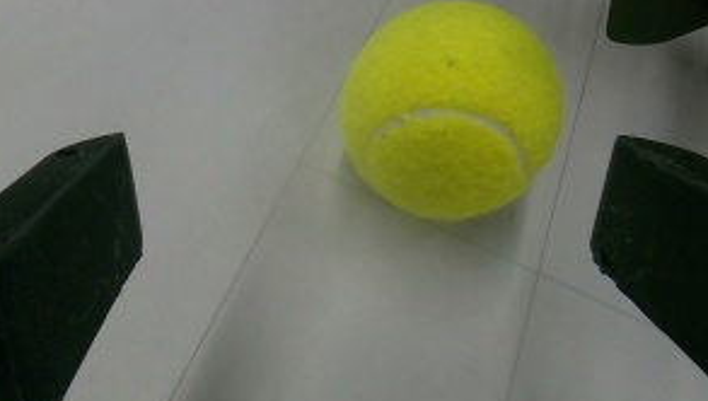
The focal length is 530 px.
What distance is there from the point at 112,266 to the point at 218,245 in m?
0.082

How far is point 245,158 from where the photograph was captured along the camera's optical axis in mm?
183

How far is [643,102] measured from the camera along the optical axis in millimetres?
239

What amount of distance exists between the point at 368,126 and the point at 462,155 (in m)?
0.028

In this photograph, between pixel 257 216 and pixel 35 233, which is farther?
pixel 257 216

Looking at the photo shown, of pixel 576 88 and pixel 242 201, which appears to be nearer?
pixel 242 201

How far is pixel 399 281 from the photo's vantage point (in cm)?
17.4

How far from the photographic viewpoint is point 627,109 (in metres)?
0.234

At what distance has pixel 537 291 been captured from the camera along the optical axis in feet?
0.602

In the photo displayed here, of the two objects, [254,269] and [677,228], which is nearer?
[677,228]

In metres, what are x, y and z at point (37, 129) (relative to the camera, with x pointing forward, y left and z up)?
(0.171, 0.106, 0.024)

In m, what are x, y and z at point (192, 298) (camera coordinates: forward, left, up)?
(0.157, 0.049, -0.030)

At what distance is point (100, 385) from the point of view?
14.1cm

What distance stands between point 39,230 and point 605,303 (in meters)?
0.179

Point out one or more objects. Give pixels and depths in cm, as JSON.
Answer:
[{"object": "tennis ball", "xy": [450, 105], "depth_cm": 13.7}]

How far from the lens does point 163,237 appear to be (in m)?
0.164

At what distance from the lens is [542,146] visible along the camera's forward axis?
14.9 cm

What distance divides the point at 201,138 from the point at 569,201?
0.139m
